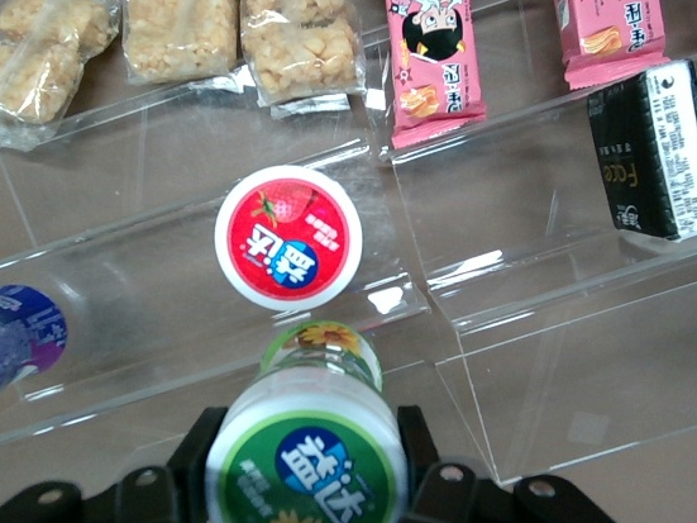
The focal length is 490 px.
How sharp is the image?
Slightly soft and grainy
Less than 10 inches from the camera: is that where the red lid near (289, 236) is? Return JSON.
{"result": true}
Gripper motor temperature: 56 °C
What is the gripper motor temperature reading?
56 °C
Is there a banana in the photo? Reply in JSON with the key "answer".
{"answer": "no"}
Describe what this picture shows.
A black gripper is at a white container with a green label, above clear plastic trays holding round-lidded containers and wrapped snacks.
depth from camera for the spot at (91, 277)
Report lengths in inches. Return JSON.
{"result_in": 13.8}
